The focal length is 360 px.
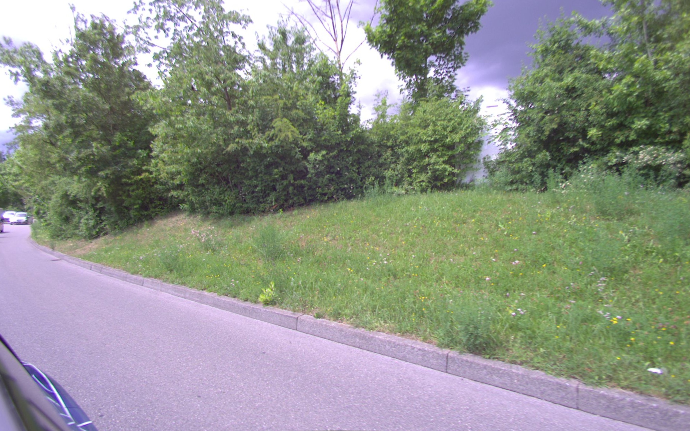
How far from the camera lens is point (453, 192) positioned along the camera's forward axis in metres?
10.4

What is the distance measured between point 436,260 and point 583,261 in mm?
1917

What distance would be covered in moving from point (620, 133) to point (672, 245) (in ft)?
11.6

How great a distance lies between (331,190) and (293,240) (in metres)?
3.32

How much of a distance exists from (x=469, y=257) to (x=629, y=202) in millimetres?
2636

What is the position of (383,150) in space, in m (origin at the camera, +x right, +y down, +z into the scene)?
(1.36, -1.94, 11.22)

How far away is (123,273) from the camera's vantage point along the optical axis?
28.5 ft

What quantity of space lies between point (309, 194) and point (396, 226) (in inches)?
157

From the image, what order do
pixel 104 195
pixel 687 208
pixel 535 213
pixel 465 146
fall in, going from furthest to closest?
pixel 104 195 → pixel 465 146 → pixel 535 213 → pixel 687 208

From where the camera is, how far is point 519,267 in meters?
4.94

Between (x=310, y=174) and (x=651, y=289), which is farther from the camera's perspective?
(x=310, y=174)

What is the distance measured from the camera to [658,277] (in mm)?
4002

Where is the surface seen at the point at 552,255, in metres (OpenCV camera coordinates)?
(2.87, 0.54, 4.84)

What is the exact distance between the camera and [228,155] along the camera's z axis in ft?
35.3

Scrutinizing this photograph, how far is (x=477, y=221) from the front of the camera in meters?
6.75

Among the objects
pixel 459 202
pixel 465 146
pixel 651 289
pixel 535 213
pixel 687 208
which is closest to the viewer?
pixel 651 289

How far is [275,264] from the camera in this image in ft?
23.1

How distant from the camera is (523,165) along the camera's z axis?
839cm

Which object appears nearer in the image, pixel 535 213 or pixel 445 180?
pixel 535 213

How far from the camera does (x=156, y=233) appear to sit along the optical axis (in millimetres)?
12793

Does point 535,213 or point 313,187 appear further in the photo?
point 313,187

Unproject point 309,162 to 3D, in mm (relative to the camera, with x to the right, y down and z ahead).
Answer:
(-908, -1517, 10822)

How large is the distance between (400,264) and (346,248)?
4.56 ft
